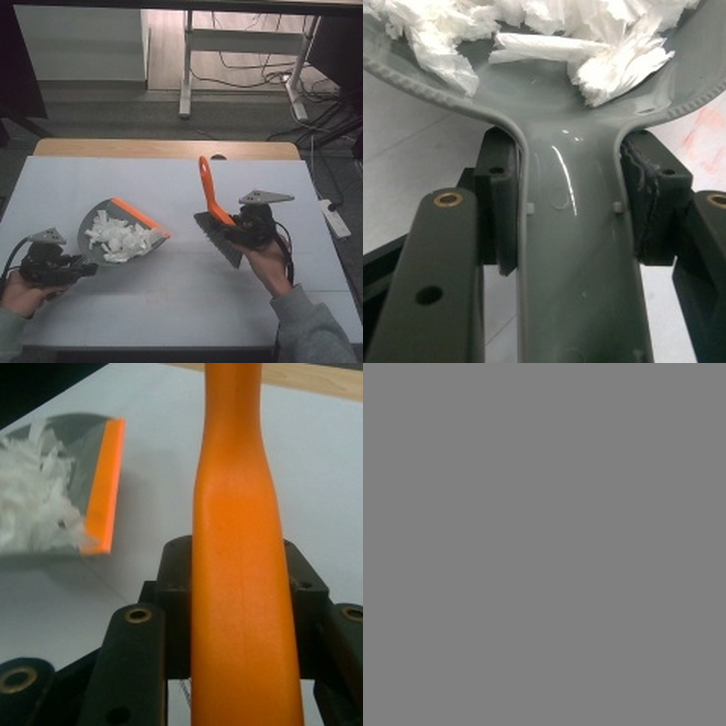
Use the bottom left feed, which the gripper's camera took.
I'm trying to tell which is farther from the camera, the point at <106, 566> or the point at <23, 664>.
(A) the point at <106, 566>
(B) the point at <23, 664>
-> A
How far from the camera would you say the dustpan at <82, 434> is?
(A) 136 mm
(B) 297 mm
-> B
How far back from the lens is the point at <362, 454>?
(A) 179 mm
(B) 114 mm
(C) 280 mm
-> C
